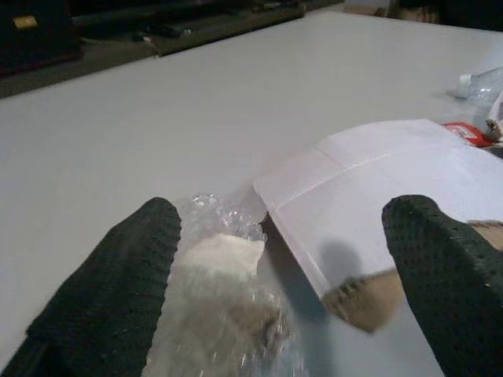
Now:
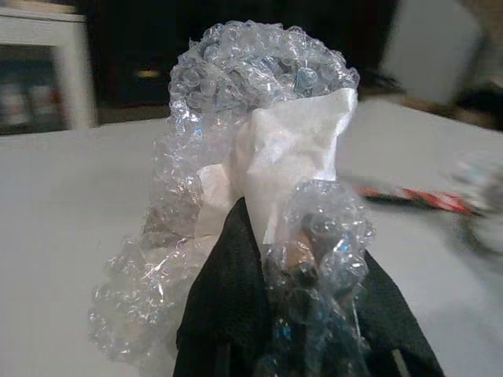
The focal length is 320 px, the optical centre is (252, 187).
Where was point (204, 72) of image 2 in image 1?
moved
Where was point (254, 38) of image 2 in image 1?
moved
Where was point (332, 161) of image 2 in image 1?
moved
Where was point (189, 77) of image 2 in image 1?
moved
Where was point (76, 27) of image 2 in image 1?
out of view
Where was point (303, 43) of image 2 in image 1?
moved
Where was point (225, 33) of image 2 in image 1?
moved
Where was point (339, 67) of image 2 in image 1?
moved
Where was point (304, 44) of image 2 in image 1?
moved
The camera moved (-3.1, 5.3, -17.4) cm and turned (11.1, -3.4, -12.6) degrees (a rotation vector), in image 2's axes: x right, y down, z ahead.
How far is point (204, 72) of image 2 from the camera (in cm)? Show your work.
In image 1: it moved, so can't triangulate
Estimated depth: about 12.1 cm
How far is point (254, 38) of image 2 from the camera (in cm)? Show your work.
In image 1: it moved, so can't triangulate
Estimated depth: about 11.8 cm
